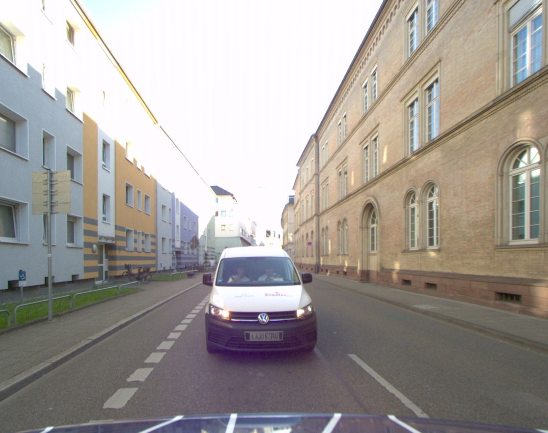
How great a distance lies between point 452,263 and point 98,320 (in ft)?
37.9

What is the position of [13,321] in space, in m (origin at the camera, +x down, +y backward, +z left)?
(2.45, -6.30, 6.21)

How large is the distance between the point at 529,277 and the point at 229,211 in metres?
60.2

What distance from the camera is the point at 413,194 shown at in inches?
577

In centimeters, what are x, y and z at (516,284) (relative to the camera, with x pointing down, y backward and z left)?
(187, -886, -631)

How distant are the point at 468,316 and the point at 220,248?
193 ft

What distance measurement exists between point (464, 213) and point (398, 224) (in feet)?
15.3

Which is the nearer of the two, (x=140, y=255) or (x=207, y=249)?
(x=140, y=255)

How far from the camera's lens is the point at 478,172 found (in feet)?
34.9

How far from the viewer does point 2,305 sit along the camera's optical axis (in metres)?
7.99

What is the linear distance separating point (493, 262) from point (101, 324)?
1100cm

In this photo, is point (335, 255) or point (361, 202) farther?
point (335, 255)

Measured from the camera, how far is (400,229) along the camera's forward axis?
1537 cm

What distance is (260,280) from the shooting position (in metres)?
6.57

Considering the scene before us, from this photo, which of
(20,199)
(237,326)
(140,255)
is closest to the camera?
(237,326)

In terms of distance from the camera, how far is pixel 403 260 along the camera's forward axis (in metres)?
14.8

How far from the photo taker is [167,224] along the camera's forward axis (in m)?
25.9

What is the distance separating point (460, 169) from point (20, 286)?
47.4 feet

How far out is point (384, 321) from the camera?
8.38 metres

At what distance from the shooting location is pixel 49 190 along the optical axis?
21.7ft

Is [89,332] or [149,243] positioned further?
[149,243]

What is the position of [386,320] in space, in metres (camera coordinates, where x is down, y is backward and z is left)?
(2.92, -8.67, -3.07)

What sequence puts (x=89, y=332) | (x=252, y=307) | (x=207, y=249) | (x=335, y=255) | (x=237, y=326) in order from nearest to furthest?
1. (x=237, y=326)
2. (x=252, y=307)
3. (x=89, y=332)
4. (x=335, y=255)
5. (x=207, y=249)
